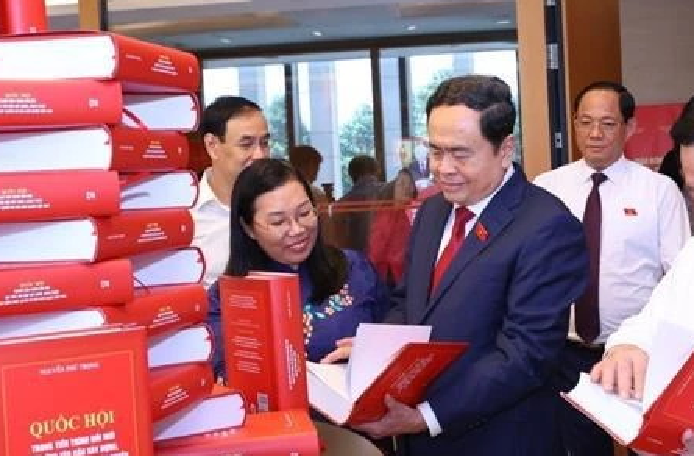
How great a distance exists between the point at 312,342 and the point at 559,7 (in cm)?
273

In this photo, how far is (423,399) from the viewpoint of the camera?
7.43ft

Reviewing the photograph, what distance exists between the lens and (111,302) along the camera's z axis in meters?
1.28

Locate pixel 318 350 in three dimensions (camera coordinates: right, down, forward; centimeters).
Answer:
(-7, 28, 250)

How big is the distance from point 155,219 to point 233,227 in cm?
118

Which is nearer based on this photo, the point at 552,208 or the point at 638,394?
the point at 638,394

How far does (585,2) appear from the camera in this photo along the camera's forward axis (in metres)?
4.93

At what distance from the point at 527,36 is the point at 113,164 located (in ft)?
12.0

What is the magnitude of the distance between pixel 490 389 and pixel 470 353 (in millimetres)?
105

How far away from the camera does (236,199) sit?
2.63m

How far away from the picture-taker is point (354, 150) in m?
9.55

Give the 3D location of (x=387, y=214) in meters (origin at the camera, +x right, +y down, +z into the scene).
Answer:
(0.19, -0.06, 5.16)

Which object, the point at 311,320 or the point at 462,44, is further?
the point at 462,44

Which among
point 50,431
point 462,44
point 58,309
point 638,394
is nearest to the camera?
point 50,431

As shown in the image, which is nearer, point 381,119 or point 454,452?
point 454,452

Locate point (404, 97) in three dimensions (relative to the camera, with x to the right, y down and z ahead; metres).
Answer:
(0.50, -1.14, 9.42)

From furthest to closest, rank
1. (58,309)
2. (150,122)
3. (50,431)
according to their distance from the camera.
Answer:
(150,122) → (58,309) → (50,431)

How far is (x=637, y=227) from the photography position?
12.7 ft

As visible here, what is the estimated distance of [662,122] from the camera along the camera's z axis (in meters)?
7.64

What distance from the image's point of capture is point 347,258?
2.73 meters

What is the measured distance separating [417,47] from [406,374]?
7447mm

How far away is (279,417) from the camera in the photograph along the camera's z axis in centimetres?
158

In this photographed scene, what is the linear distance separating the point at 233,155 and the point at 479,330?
1.31 m
